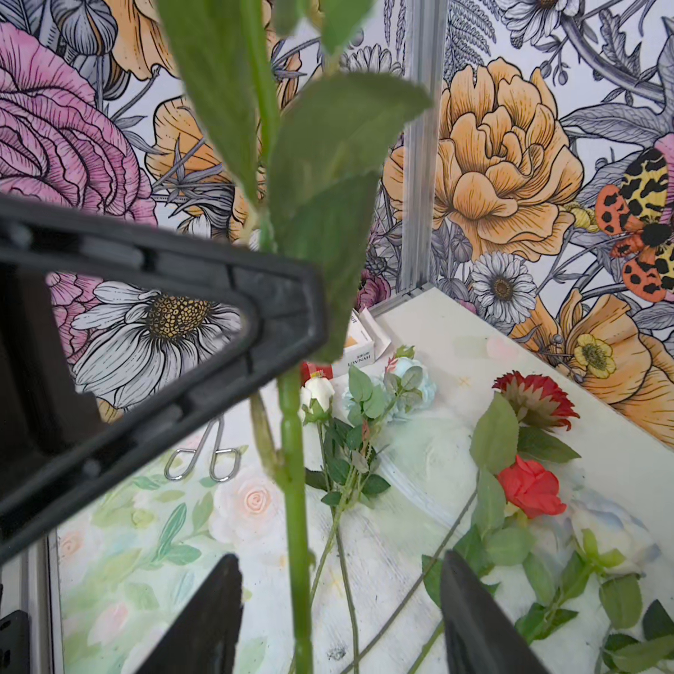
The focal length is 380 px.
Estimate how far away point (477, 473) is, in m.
0.465
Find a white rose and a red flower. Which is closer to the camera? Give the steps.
White rose: pixel (623, 534), depth ~ 36.3 cm
Red flower: pixel (529, 483), depth ~ 41.3 cm
Depths: 36.3 < 41.3
Closer: white rose
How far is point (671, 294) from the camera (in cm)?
41.3
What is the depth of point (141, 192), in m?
0.441
